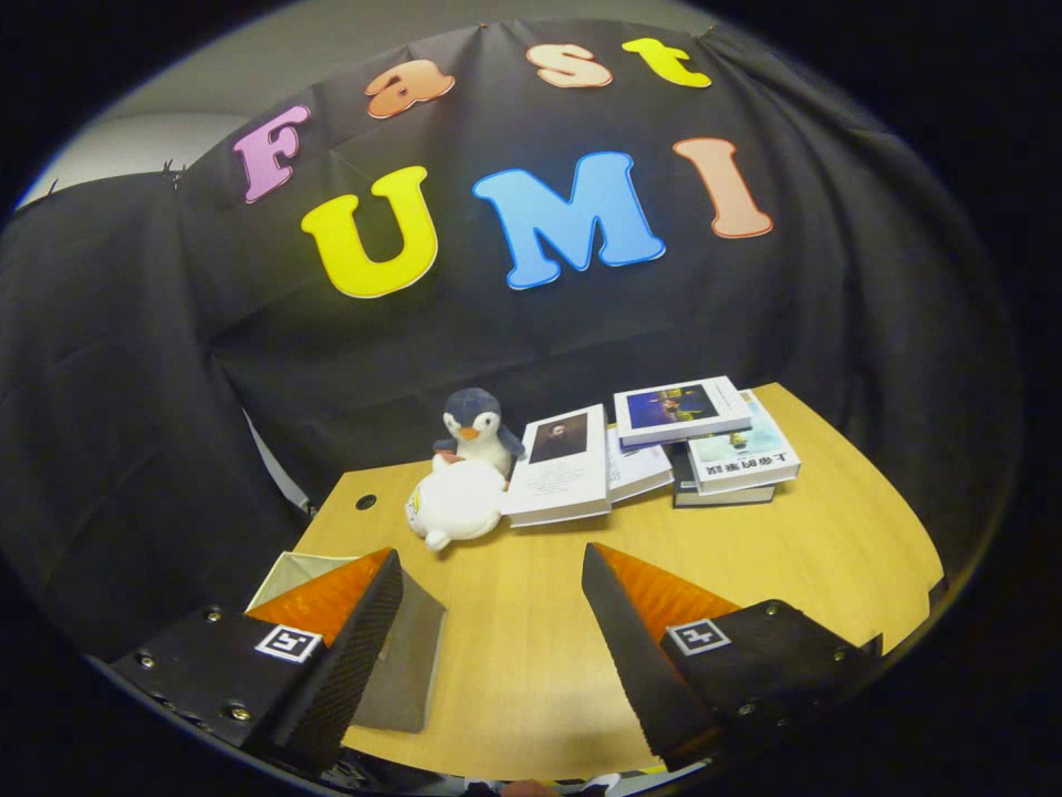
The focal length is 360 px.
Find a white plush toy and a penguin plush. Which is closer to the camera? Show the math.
White plush toy: at (453, 505), depth ≈ 55.5 cm
Penguin plush: at (482, 441), depth ≈ 65.1 cm
Depths: 55.5 < 65.1
Closer to the camera: white plush toy
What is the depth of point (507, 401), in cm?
87.7
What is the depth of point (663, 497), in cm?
53.0
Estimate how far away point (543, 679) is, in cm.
31.5
